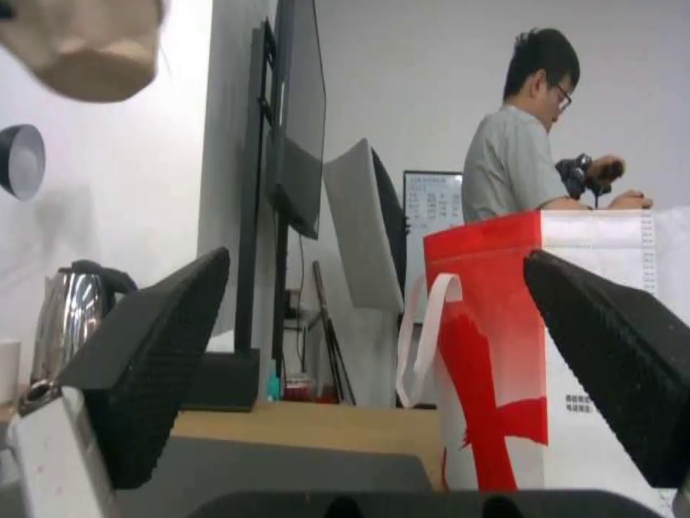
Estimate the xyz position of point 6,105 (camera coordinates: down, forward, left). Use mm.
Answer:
(-296, 898, 866)

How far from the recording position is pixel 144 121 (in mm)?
904

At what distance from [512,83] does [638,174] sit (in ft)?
8.691

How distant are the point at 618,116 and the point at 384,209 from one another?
2.687 meters

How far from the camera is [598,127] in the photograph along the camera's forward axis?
310.2 centimetres

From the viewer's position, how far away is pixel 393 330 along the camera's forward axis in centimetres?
314.4

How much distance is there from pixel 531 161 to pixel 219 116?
3.070ft

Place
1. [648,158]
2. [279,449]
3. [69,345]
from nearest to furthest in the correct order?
[279,449] < [69,345] < [648,158]

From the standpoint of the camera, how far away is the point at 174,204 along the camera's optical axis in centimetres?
89.9

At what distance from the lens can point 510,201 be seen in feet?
3.619

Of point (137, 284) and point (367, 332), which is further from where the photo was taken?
point (367, 332)

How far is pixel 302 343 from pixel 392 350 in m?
1.288

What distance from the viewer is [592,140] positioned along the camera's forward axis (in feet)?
10.164

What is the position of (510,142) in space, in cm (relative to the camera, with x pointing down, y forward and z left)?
(-28.0, 111.3, -52.9)

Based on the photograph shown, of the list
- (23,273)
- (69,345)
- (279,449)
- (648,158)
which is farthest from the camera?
(648,158)

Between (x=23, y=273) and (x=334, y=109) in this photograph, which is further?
(x=334, y=109)

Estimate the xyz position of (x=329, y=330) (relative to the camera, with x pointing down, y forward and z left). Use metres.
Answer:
(0.440, 2.873, 0.124)

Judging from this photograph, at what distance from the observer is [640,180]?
304.0 cm

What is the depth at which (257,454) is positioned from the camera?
583 mm

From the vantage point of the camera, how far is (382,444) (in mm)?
672

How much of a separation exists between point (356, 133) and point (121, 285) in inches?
105.82

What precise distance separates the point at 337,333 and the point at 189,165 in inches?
94.91
